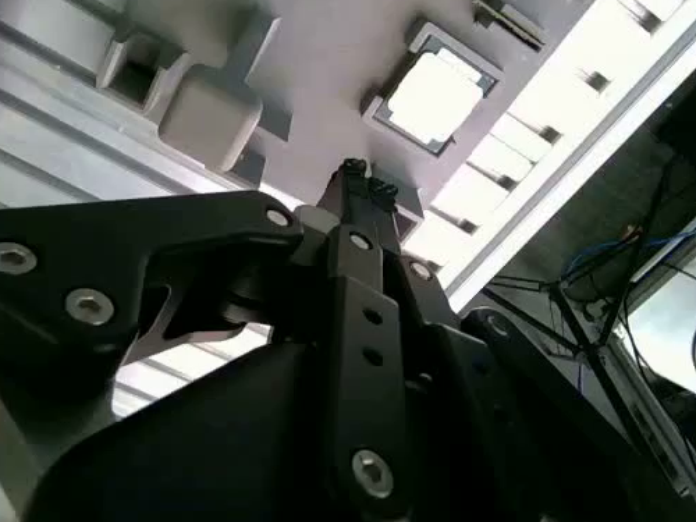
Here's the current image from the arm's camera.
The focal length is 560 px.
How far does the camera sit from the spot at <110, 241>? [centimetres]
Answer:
8.3
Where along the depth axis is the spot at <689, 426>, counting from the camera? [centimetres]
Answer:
173.0
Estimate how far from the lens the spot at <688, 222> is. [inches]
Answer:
44.6
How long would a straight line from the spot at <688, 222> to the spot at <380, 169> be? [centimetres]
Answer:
102.0
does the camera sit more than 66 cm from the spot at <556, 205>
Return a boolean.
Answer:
false
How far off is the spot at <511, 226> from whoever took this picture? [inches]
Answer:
15.3
